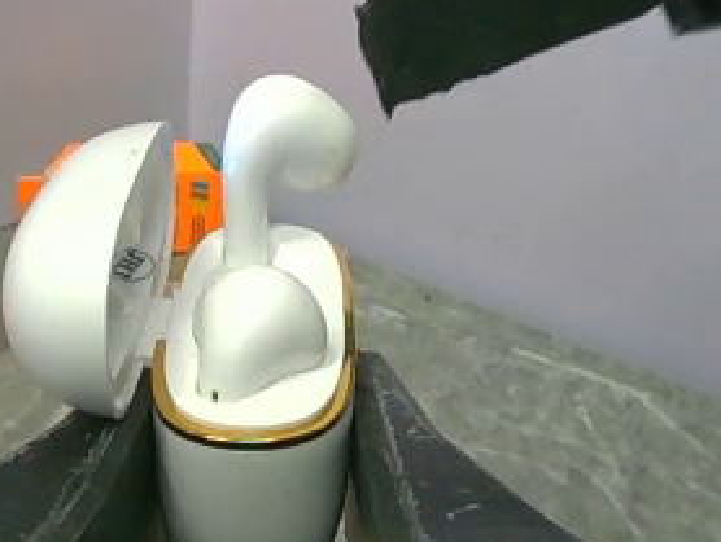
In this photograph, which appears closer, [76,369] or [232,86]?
[76,369]

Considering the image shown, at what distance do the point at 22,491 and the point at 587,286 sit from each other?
731mm

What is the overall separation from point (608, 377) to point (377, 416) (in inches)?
25.00

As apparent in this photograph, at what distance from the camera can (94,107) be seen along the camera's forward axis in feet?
2.905

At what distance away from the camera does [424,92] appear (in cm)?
15.3

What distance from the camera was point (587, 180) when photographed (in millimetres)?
761

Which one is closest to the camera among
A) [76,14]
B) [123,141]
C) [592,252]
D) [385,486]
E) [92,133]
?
[385,486]

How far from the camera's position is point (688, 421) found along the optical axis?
682 millimetres

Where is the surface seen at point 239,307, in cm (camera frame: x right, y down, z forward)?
(-1.3, 0.4, 11.0)

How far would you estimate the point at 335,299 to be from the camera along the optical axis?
0.406ft

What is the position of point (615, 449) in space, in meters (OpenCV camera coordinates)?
(0.159, 0.112, 0.646)

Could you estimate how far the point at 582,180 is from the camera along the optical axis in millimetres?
762

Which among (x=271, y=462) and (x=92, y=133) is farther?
(x=92, y=133)

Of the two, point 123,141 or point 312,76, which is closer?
point 123,141

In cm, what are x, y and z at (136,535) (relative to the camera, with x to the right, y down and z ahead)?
(-2.4, 2.8, 10.7)

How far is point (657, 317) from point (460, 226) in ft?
0.564

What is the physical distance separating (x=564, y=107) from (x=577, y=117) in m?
0.012

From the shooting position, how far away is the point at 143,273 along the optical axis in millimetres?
120

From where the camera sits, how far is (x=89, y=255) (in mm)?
104

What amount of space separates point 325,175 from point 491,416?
1.784 ft

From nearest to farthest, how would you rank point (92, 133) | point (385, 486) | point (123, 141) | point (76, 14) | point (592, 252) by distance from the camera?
point (385, 486) < point (123, 141) < point (592, 252) < point (76, 14) < point (92, 133)

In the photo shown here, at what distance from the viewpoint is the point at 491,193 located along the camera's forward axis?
81.2 cm

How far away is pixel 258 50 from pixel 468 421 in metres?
0.413
